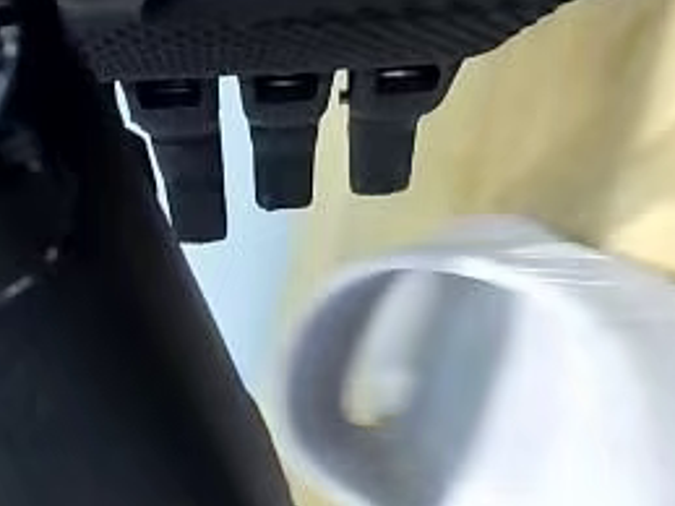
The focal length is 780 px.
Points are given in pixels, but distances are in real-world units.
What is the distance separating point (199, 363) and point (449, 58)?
0.129 ft

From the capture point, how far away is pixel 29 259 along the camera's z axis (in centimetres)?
5.5

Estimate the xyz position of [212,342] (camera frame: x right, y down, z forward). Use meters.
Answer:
(-0.012, 0.008, 0.070)

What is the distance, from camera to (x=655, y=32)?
234 millimetres

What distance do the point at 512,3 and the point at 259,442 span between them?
4.4cm

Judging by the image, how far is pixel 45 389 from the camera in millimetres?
58

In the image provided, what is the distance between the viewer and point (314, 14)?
64 mm

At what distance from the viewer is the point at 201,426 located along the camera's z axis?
0.221 ft

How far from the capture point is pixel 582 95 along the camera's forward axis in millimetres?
267

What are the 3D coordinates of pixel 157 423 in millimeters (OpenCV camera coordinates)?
(-15, 14, 64)

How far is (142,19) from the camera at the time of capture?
62 mm

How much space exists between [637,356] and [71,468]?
0.129 meters

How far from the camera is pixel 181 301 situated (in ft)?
0.217

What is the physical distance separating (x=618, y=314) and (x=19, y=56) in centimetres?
14.3

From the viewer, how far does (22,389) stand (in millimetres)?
58

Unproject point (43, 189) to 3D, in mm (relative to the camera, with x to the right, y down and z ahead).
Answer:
(-21, -5, 54)
